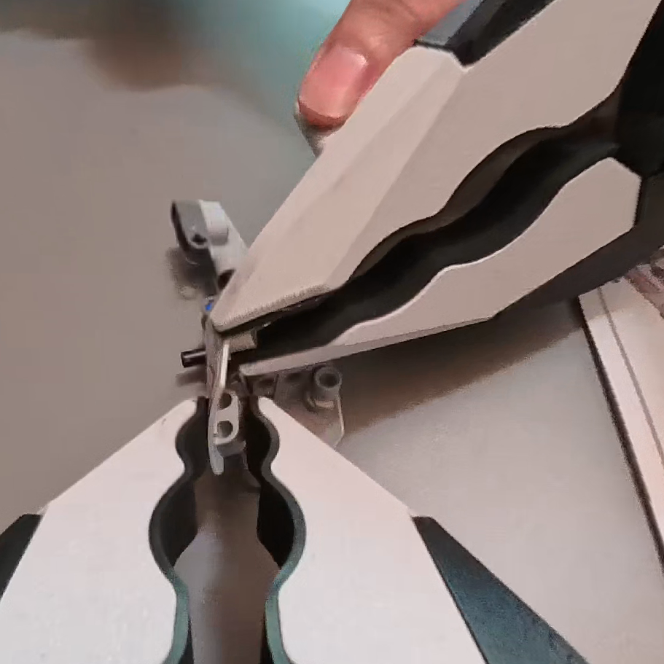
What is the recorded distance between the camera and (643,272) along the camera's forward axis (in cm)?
20.7

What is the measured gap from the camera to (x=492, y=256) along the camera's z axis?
14.7 cm

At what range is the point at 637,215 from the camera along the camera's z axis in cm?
16.7

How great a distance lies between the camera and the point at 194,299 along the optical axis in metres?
0.197

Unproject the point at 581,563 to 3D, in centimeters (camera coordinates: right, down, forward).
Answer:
(6.2, 6.1, 15.4)

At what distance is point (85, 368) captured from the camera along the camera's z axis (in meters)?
0.180

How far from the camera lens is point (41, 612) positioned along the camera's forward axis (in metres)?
0.066

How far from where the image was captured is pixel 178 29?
277 millimetres

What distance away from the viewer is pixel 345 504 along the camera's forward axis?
9.5 cm

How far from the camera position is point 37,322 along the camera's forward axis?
7.45 inches

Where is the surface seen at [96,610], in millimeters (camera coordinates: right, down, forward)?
(-31, 36, 67)

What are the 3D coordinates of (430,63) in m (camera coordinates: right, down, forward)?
(0.015, -0.045, 0.122)
